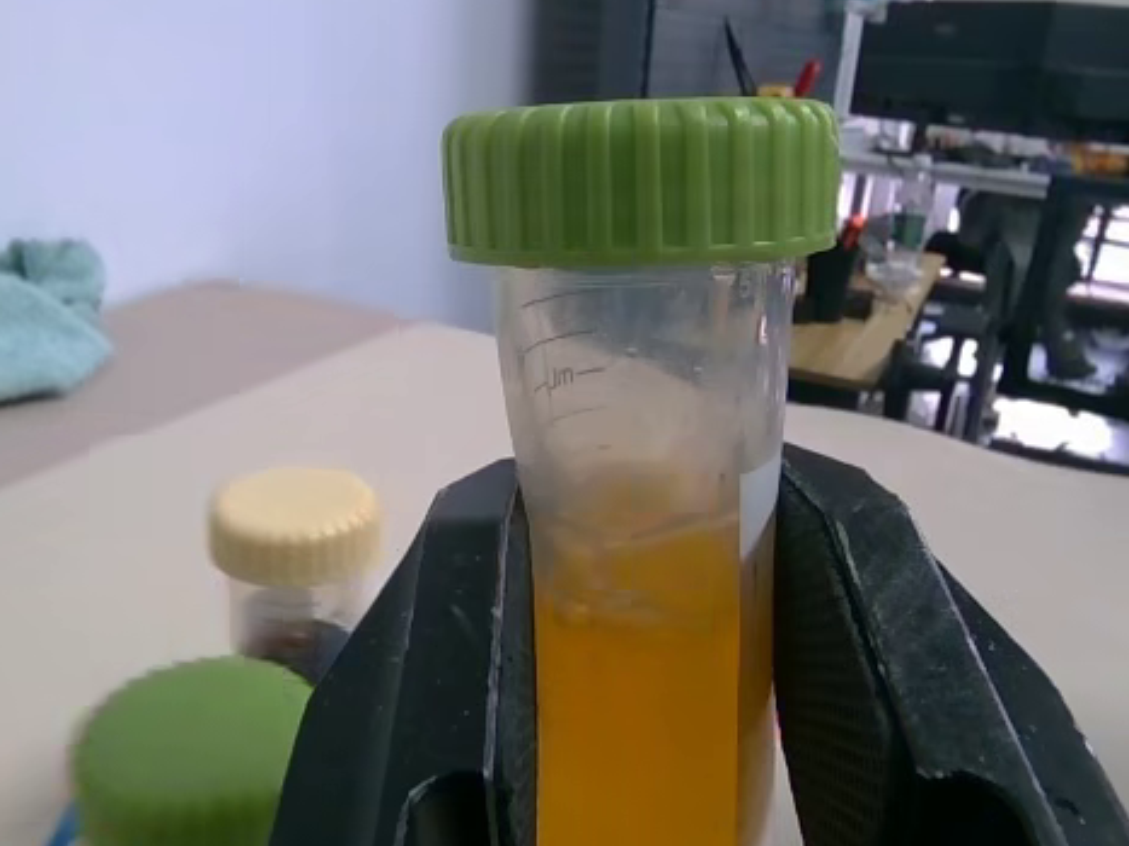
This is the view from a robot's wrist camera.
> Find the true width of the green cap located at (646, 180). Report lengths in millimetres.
12 millimetres
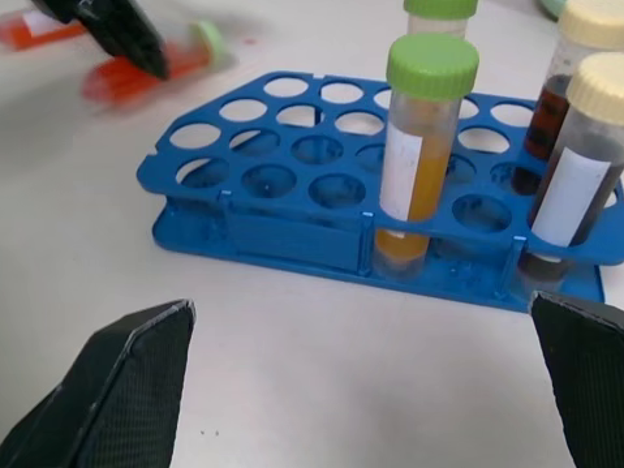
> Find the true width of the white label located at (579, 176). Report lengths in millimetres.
17 millimetres
